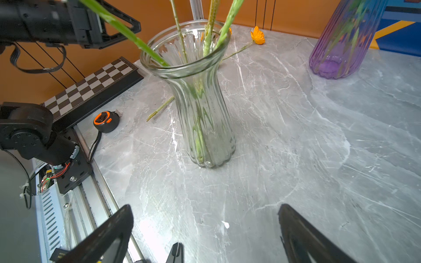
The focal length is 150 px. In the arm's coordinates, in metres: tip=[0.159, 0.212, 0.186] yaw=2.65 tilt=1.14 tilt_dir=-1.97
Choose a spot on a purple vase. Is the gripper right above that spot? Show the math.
Purple vase: at (337, 51)
Spot straight below the gripper: (225, 233)
Error right in the image ≈ 0.289 m
Error up in the image ≈ 0.316 m
Image right, in the arm's axes = (cos(yaw), sin(yaw)) = (cos(2.65), sin(2.65)) = (-0.882, 0.472)
Image up, in the arm's axes = (-sin(yaw), cos(yaw)) = (-0.472, -0.882)
Move = error right × image right + error up × image up = 0.289 × (-0.882, 0.472) + 0.316 × (-0.472, -0.882) = (-0.404, -0.142) m
New position = tip + move = (0.159, 0.212) + (-0.404, -0.142) = (-0.245, 0.070) m
Distance to move = √((-0.404)² + (-0.142)²) = 0.428 m
Lined up (within 0.02 m)? 0.428 ≥ 0.02, so no
